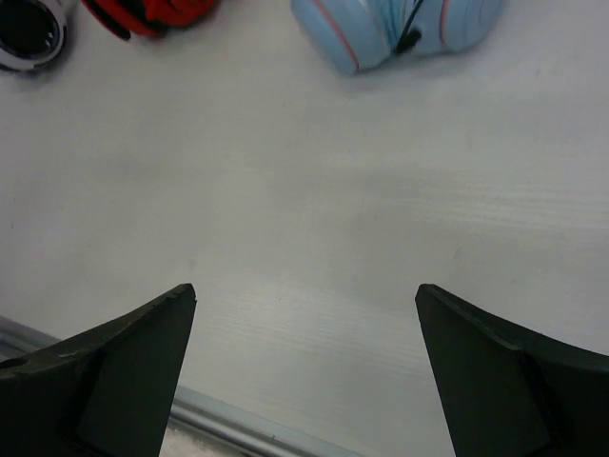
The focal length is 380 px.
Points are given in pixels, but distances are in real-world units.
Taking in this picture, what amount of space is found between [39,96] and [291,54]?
0.356 meters

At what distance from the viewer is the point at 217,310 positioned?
33.4 centimetres

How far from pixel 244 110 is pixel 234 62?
0.050 m

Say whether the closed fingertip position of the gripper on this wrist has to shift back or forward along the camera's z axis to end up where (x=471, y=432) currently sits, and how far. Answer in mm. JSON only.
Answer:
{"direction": "back", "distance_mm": 48}

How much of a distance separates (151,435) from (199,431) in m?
0.260

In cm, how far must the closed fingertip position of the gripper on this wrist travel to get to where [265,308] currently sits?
17.5

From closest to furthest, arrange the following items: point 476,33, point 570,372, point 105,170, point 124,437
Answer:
point 570,372
point 124,437
point 476,33
point 105,170

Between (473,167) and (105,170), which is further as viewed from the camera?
(105,170)

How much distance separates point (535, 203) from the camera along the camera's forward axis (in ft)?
0.788

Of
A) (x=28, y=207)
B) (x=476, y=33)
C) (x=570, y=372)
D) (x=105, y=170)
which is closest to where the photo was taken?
(x=570, y=372)

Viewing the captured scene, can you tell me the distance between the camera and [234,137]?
0.340 m

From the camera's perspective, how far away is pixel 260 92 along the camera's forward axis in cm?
33.3

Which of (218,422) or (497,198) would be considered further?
(218,422)

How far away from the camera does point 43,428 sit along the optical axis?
2.54 inches

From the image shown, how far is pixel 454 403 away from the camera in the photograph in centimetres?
11.2

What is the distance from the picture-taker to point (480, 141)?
0.256 m

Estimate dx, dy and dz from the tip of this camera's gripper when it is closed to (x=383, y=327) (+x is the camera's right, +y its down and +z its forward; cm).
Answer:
(5.6, 4.7, 12.5)

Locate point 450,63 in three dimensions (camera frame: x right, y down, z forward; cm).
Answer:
(10.2, -12.1, 26.8)

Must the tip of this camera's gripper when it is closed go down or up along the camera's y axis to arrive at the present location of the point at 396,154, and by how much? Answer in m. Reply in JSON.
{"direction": "up", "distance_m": 0.080}

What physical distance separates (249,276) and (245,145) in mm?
117

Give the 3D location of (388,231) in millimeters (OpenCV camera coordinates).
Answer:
(59, 0, 277)

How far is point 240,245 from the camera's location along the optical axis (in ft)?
1.080

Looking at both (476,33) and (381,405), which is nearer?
(476,33)

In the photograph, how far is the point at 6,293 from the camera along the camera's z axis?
0.466 m

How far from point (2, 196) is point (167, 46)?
311mm

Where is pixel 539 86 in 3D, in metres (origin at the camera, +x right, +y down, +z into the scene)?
(0.152, -0.096, 0.244)

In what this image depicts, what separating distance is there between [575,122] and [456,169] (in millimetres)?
75
